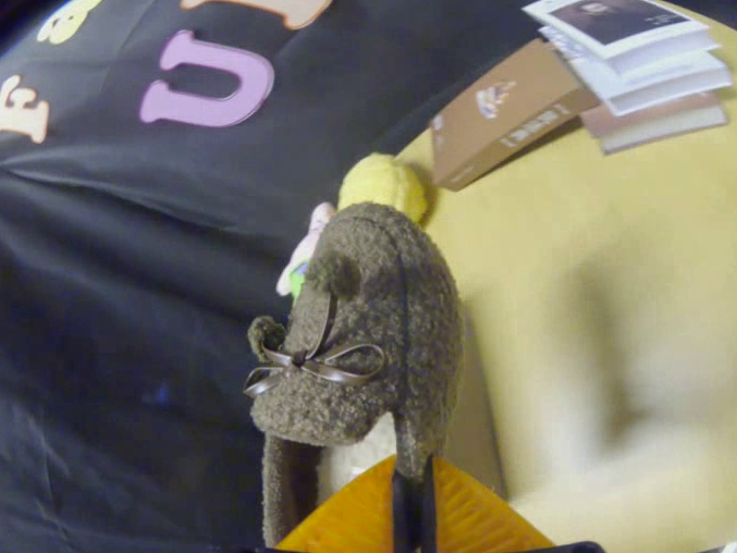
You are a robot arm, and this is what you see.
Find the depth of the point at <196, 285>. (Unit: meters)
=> 0.984 meters
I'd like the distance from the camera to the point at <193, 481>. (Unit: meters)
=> 0.629 meters
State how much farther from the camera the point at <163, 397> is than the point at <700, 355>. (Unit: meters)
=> 0.532 meters
